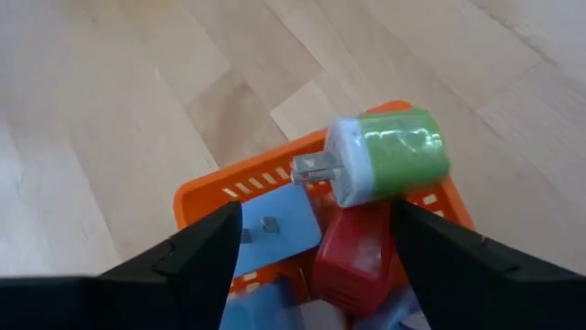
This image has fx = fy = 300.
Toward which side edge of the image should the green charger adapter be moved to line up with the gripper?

left

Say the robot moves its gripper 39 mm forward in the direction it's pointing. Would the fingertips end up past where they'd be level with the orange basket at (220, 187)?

yep

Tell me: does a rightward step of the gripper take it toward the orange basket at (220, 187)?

nope

